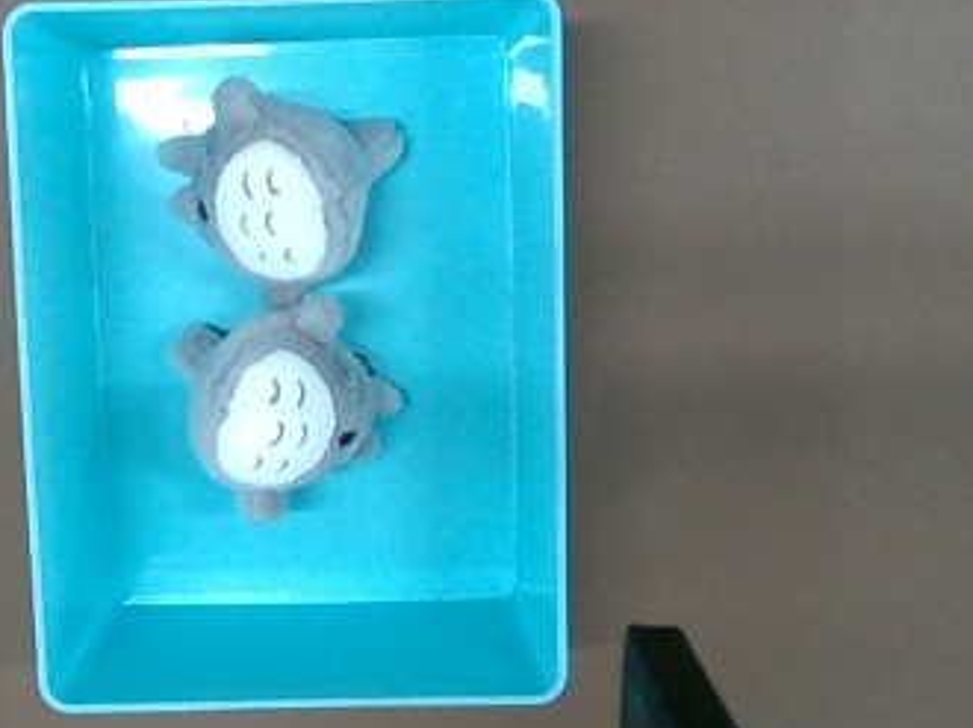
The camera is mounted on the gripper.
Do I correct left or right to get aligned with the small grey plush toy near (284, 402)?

left

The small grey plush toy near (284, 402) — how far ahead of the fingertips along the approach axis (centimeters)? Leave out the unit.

37.1

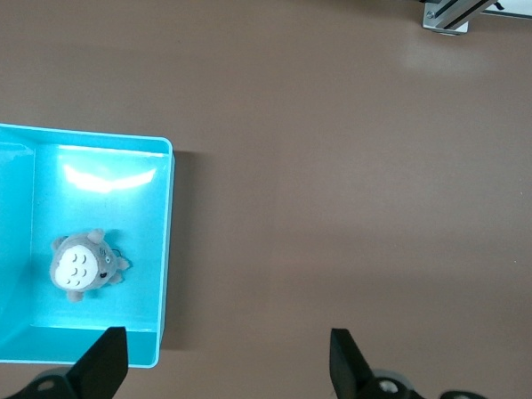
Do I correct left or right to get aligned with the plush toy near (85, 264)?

left

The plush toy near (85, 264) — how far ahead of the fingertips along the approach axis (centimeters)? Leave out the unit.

33.1

